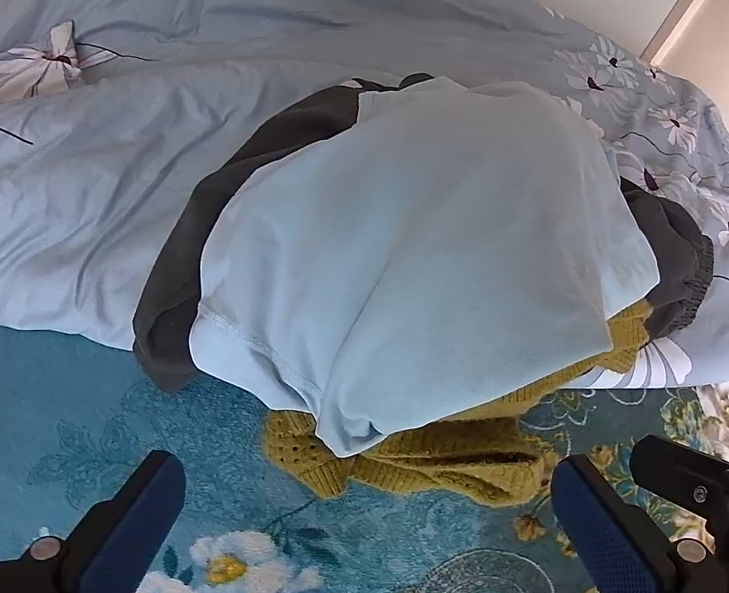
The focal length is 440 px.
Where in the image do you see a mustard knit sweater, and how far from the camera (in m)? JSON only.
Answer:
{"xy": [428, 459], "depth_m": 0.318}

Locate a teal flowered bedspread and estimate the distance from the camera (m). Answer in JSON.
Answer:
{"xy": [285, 581], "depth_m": 0.278}

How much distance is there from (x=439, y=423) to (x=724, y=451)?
446 mm

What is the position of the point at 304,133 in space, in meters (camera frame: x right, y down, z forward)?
(-0.044, -0.119, 0.307)

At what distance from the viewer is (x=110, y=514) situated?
7.5 cm

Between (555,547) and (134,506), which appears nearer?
(134,506)

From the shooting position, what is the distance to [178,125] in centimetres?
34.0

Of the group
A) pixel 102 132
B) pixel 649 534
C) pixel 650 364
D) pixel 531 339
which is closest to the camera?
pixel 649 534

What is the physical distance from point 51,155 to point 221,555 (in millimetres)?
335

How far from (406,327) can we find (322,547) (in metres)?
0.192

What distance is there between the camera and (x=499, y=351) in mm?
218

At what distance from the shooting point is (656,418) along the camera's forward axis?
42.0cm

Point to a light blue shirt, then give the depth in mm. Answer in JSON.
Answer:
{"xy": [414, 250], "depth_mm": 230}

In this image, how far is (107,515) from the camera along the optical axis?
0.242 ft

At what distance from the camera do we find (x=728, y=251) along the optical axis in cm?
49.9

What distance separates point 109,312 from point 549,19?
836mm

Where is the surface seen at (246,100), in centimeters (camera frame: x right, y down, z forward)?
(-11.0, -18.4, 37.7)

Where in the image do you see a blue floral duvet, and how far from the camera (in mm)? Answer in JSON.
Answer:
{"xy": [105, 120], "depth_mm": 303}

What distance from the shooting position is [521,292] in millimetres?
216

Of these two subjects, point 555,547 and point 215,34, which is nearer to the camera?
point 555,547

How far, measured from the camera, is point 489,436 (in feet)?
1.035
